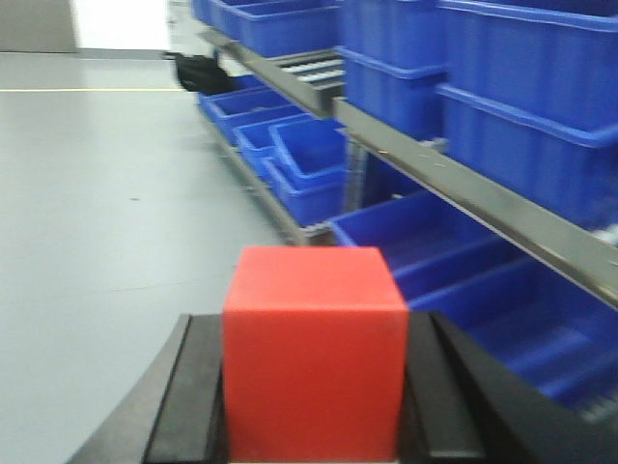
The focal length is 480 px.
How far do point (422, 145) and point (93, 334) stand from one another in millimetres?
1407

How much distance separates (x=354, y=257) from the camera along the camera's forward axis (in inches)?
4.13

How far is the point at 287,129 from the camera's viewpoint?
2080 millimetres

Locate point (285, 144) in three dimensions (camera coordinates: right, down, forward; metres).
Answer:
(-0.100, -0.317, 2.136)

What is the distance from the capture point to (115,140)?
11.771 ft

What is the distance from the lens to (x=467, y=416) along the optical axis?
3.11 inches

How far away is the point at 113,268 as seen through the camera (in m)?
2.142

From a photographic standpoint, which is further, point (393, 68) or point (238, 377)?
point (393, 68)

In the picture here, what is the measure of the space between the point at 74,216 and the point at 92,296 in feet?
2.552

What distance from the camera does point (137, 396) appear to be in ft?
0.277

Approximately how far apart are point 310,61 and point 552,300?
1150mm

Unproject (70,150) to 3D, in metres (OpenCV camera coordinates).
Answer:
(-1.683, -0.462, 3.430)

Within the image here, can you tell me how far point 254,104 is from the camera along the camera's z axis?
3.242 m

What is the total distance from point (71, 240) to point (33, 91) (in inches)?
117.35

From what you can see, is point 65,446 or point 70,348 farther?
point 70,348

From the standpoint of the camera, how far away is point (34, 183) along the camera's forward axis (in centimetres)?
292.0

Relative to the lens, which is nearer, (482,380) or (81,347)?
(482,380)

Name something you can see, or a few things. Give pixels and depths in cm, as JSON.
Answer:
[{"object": "red block", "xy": [315, 358], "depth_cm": 8.1}]
